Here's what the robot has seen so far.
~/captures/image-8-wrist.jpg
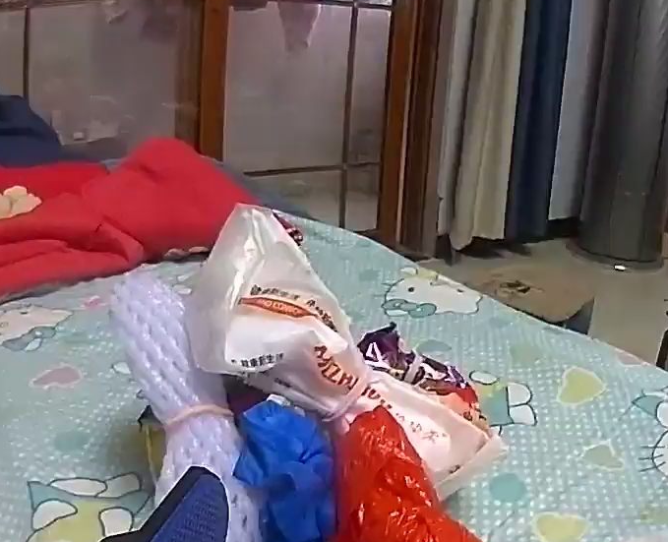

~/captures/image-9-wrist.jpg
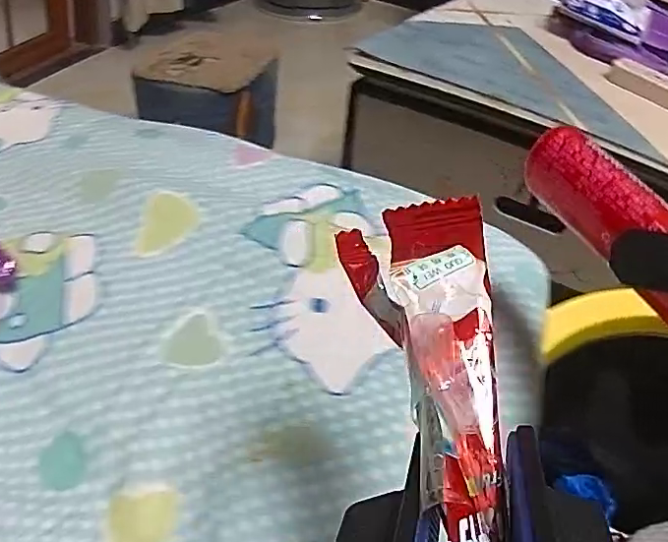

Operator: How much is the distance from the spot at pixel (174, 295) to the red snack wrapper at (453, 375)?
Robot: 0.5 ft
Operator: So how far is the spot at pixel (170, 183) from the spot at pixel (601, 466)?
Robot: 1.2 ft
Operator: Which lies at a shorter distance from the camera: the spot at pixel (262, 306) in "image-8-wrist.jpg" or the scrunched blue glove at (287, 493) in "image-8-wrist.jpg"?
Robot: the scrunched blue glove at (287, 493) in "image-8-wrist.jpg"
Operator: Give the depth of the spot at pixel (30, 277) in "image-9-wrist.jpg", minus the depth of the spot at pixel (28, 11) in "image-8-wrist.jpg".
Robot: -4.1 ft
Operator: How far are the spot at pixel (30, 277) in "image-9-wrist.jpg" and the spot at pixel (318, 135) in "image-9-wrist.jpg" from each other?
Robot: 4.3 ft
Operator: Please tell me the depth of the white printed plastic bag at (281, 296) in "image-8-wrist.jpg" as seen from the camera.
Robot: 0.8 ft
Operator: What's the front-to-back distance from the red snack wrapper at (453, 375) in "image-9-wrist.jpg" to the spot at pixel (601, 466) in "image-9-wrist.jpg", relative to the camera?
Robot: 1.0 ft
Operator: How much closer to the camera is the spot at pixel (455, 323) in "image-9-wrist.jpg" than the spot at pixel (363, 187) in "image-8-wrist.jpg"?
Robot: 7.3 ft
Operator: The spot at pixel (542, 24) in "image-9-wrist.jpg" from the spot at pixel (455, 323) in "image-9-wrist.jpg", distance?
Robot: 3.6 ft
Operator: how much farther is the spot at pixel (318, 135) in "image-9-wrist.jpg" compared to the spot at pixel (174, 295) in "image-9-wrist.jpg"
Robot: 4.2 ft
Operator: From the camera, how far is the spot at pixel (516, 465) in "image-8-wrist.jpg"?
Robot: 1.0 ft
